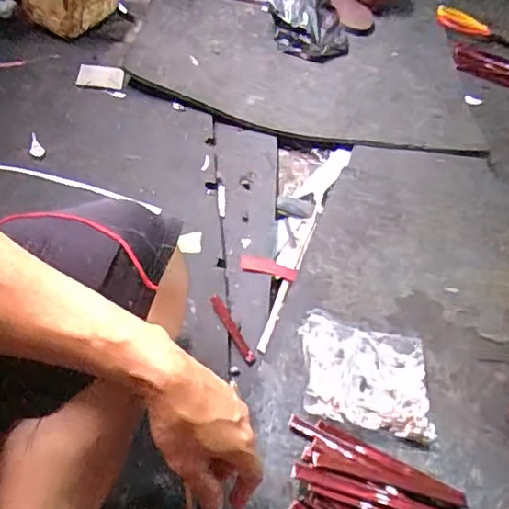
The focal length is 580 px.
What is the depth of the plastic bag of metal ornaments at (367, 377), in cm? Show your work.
Edges: (309, 312), (430, 444)
Actual size ≈ 19.4 cm
Apparent size = √((430 - 309)² + (444 - 312)²) = 179 px
Distance = focal length · actual size / apparent size = 580 · 19.4 / 179 = 62.9 cm
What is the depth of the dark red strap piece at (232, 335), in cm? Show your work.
Edges: (213, 296), (252, 365)
Actual size ≈ 9.0 cm
Apparent size = √((252 - 213)² + (365 - 296)²) = 79 px
Distance = focal length · actual size / apparent size = 580 · 9.0 / 79 = 66.1 cm
